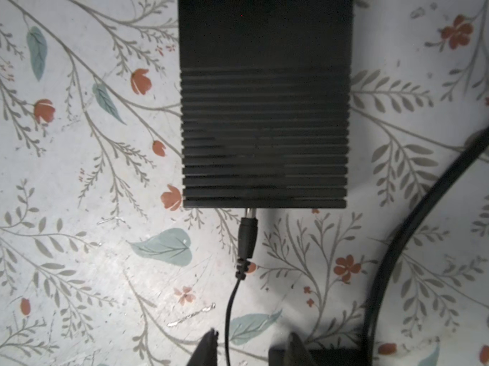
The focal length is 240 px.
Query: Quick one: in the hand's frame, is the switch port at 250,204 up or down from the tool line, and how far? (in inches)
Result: 1.8 in up.
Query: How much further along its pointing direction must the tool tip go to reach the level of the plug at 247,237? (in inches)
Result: Roughly 1.1 in.
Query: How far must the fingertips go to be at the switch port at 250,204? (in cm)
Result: Roughly 5.2 cm.
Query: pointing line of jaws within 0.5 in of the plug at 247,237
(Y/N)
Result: N.
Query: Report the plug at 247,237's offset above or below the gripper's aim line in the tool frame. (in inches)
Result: 1.1 in up.
